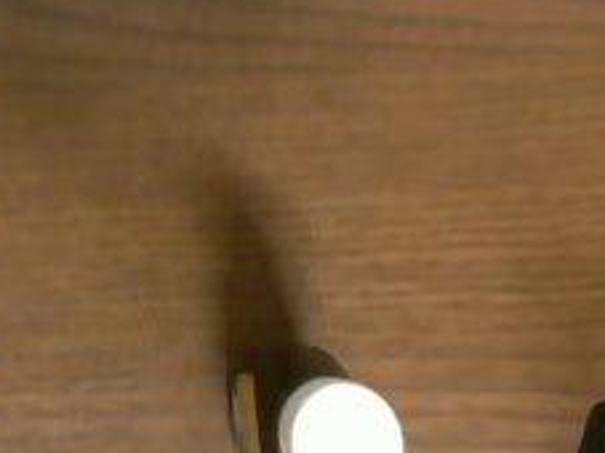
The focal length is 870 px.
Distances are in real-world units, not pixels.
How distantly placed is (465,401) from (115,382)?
13.7 centimetres

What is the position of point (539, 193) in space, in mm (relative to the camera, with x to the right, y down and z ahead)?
(97, -15, 386)

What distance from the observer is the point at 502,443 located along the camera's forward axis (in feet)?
1.193

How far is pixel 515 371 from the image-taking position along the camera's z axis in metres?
0.370

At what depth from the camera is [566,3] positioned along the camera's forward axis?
0.407 m

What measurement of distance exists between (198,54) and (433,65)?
103 mm

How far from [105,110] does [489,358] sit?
18.5cm

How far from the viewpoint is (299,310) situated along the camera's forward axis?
35.6cm

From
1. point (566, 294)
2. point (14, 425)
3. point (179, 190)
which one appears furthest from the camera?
point (566, 294)

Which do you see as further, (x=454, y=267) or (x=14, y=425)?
(x=454, y=267)

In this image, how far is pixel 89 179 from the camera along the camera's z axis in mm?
348

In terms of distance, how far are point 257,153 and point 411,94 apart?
0.073m

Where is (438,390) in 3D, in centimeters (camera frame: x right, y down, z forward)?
(5.1, 6.3, 36.2)

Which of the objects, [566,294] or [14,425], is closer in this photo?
[14,425]

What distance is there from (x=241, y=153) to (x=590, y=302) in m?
0.154

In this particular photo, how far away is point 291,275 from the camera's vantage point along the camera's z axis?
1.176 ft

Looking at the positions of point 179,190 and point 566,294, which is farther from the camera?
point 566,294

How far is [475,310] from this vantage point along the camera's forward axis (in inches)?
14.62

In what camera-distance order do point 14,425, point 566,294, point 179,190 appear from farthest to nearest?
1. point 566,294
2. point 179,190
3. point 14,425

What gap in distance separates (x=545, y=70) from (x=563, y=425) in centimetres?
14.8

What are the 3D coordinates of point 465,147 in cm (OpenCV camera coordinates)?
(6.7, -3.4, 38.4)

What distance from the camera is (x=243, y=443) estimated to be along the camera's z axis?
322mm

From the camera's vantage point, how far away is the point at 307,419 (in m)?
0.240
